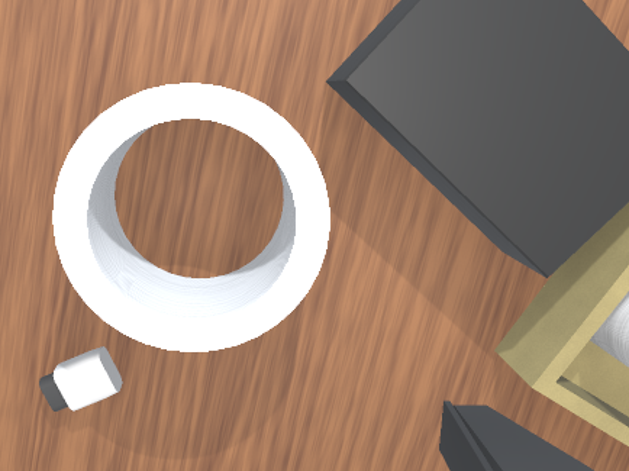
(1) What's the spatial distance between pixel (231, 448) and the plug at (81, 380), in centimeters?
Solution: 8 cm
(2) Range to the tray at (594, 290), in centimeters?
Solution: 25 cm
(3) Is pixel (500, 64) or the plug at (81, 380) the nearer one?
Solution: pixel (500, 64)
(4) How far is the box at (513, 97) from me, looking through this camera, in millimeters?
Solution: 208 mm
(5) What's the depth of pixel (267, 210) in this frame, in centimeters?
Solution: 24 cm
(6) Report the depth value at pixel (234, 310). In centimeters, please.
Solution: 21 cm
